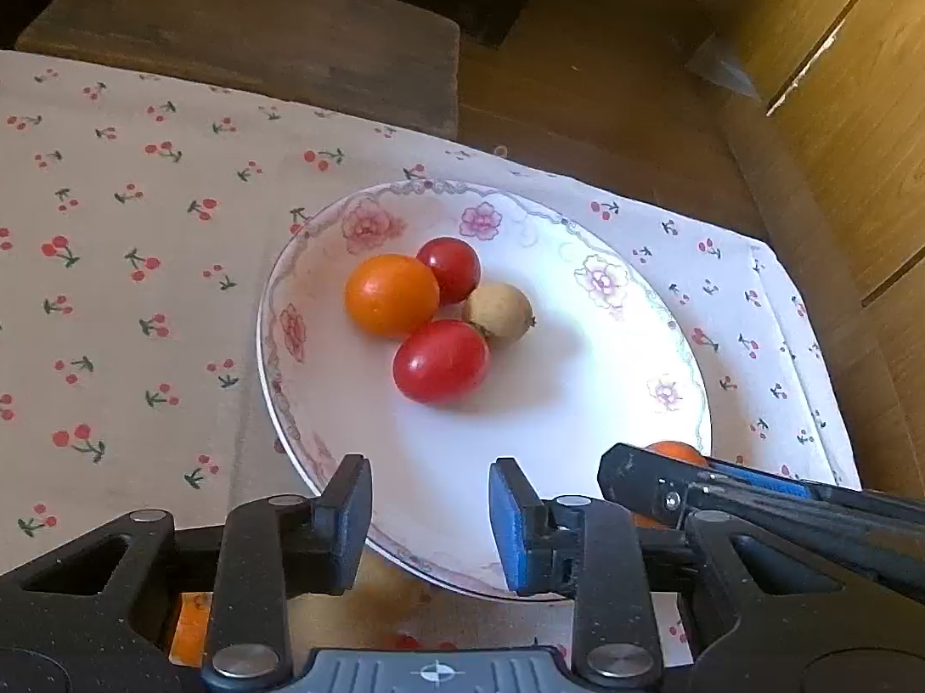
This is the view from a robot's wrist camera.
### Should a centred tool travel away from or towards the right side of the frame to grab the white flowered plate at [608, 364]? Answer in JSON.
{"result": "towards"}

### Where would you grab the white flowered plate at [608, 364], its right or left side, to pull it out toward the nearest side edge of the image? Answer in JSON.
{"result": "right"}

